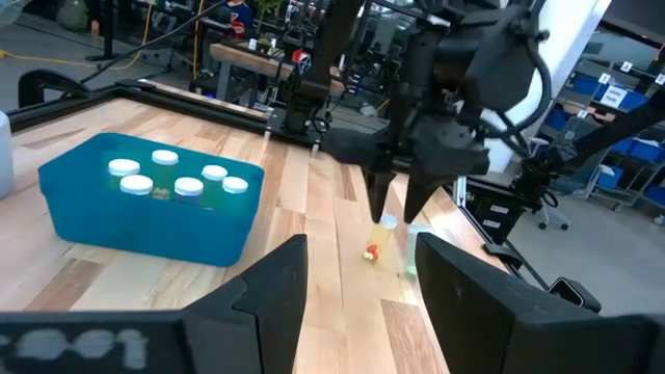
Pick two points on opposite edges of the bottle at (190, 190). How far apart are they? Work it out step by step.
Physical span ≈ 2.5 cm
Endpoints: (175, 188), (201, 193)
Span in the image = √((201 - 175)² + (193 - 188)²) = 26 px
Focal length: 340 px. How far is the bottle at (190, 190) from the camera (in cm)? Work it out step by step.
Depth = focal length · physical span / span in the image = 340 · 2.5 / 26 = 32.7 cm
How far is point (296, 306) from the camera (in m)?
0.09
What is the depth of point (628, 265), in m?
2.87
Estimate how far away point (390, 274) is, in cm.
41.6
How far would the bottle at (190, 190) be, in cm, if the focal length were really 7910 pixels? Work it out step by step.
Depth = focal length · physical span / span in the image = 7910 · 2.5 / 26 = 760.6 cm
